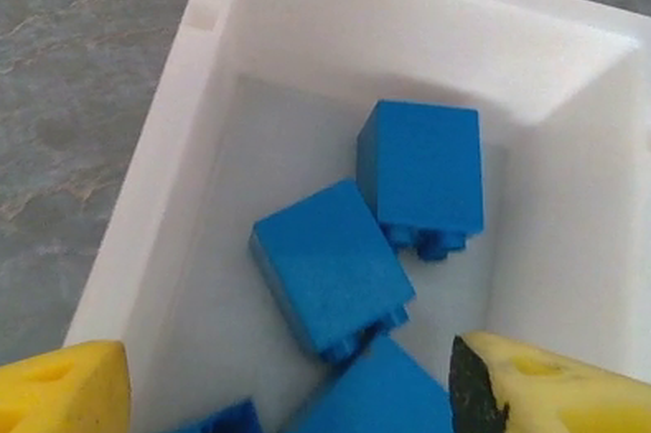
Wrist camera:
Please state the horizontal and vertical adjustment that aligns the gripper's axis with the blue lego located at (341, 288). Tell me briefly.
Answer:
You'd move 0.02m right and 0.04m down.
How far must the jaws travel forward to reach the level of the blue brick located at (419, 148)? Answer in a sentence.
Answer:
The along-axis distance from the fingertips to the blue brick located at (419, 148) works out to 0.10m.
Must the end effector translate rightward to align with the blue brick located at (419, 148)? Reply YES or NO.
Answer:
YES
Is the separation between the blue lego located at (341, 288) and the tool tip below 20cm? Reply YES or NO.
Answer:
YES
